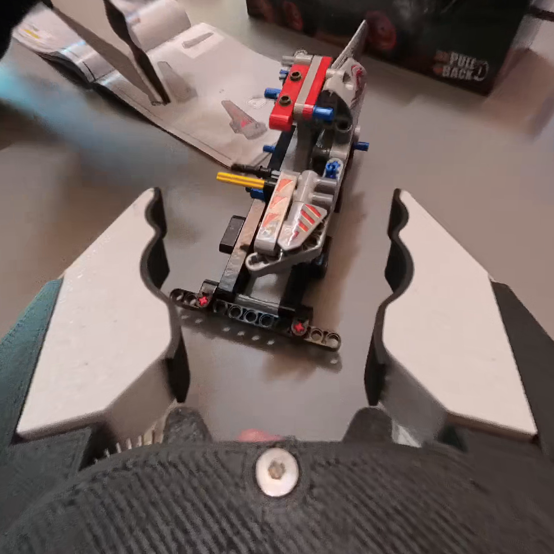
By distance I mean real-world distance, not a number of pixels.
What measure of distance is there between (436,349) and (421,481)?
27 millimetres

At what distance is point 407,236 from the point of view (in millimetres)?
101

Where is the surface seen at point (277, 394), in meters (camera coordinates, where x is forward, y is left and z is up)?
(0.179, 0.000, -0.052)

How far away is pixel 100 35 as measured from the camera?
15.3 centimetres

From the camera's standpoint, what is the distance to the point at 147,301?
0.272ft

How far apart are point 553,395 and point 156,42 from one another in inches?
15.74

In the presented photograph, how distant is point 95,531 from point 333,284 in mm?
164

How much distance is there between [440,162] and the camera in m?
0.238

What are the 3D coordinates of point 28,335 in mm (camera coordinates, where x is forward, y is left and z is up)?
(76, 50, -11)

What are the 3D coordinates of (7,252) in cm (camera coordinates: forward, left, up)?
(22.9, 16.9, 1.7)

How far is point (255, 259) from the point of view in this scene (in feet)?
0.478

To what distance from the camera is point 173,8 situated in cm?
33.2

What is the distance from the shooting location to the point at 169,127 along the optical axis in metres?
0.274

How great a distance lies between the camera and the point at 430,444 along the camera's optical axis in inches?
2.79

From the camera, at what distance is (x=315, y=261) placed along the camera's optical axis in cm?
18.7
